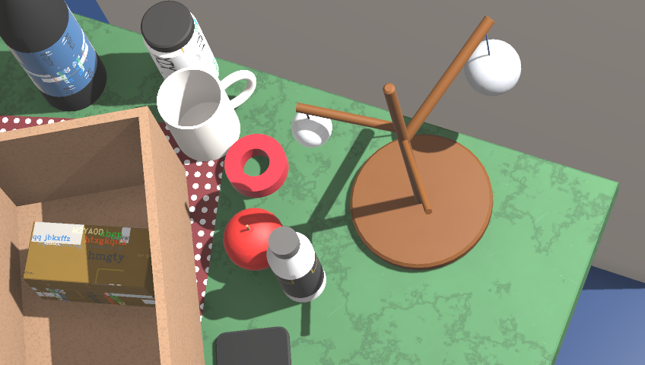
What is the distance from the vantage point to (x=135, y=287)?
1838mm

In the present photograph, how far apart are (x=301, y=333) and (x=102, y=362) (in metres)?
0.21

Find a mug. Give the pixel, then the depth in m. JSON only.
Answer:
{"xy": [197, 106], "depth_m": 1.976}

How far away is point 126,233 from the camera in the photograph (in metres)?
1.86

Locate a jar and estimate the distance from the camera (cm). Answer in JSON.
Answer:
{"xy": [176, 39], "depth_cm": 186.7}

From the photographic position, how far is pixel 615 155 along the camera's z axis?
223.3 centimetres

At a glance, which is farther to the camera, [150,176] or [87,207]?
[87,207]

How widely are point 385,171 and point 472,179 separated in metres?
0.09

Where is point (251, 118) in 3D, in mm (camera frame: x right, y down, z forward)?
(-78, -70, 1965)

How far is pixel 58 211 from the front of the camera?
6.416 ft

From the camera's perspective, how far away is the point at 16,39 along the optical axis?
6.032ft

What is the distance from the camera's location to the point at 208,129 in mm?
1886

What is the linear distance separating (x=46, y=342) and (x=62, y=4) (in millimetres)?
357

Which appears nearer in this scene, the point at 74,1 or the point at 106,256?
the point at 106,256

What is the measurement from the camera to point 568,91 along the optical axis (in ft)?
6.92

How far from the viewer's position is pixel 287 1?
2190mm

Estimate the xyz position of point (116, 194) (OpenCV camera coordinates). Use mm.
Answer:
(-224, 13, 1953)

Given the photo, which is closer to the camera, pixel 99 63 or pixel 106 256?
pixel 106 256

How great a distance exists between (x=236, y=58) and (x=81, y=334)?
651 millimetres
